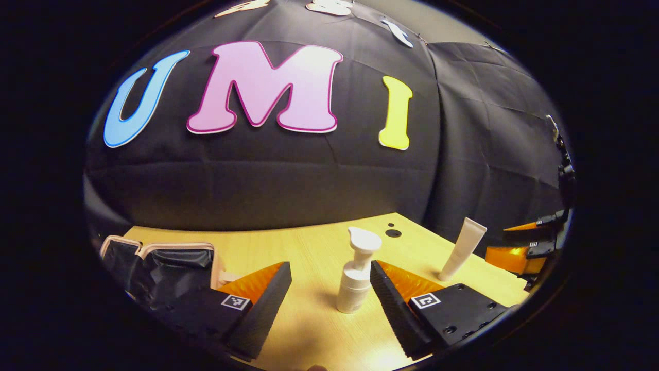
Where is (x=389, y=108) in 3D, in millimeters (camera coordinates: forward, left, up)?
(485, -193, 312)

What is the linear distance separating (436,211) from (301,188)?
709mm

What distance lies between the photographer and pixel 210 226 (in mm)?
397

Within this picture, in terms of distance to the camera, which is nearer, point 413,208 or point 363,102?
point 363,102

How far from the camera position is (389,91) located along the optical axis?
46.4 centimetres

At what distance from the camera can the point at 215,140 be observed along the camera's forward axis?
0.967ft

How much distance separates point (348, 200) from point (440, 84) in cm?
89.7

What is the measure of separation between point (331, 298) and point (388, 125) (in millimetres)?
577

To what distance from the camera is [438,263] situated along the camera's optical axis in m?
0.36

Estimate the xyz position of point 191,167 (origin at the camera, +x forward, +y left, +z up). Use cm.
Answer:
(28.8, 34.0, 6.0)

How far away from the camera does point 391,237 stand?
0.51 m

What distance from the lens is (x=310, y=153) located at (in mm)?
422

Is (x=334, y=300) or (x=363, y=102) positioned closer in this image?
(x=334, y=300)

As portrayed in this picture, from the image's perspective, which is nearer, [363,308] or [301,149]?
[363,308]

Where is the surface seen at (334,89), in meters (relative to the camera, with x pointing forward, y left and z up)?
(0.376, -0.004, 0.303)

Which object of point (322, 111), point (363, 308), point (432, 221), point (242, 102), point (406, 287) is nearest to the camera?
point (406, 287)

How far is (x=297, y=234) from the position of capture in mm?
497

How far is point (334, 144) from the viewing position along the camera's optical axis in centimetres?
44.1

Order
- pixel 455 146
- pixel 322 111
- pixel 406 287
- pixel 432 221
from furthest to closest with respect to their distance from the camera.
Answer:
pixel 432 221 > pixel 455 146 > pixel 322 111 > pixel 406 287

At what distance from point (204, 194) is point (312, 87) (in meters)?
0.41

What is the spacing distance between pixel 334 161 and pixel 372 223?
312mm

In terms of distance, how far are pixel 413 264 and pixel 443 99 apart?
88.0 cm

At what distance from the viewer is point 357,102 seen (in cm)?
42.3
